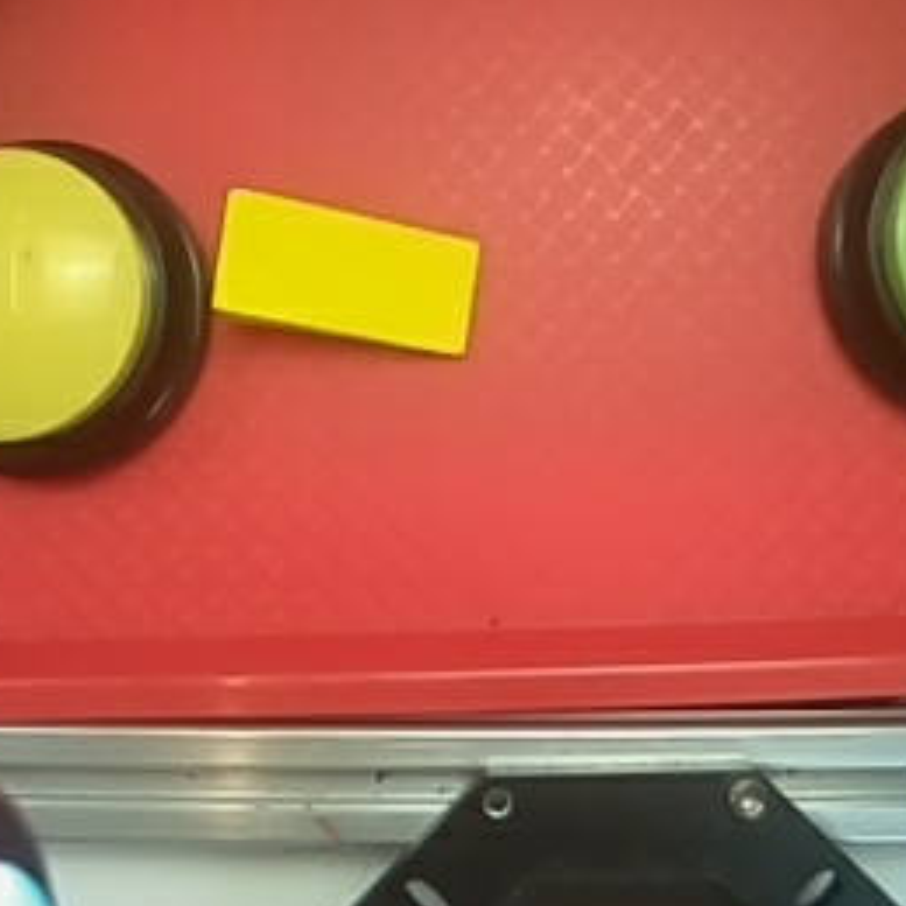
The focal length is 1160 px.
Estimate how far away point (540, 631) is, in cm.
29.3
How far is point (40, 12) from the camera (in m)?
0.304
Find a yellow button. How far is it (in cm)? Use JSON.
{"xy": [8, 271], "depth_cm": 26.7}
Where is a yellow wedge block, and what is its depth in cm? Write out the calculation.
Pixel: (302, 264)
Edge pixels: (223, 251), (474, 296)
Apparent size = sqrt((474 - 223)**2 + (296 - 251)**2) = 255 px
Real size ~ 6.3 cm
Distance from the camera = focal length * real size / apparent size = 1160 * 6.3 / 255 = 28.7 cm
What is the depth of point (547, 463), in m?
0.296
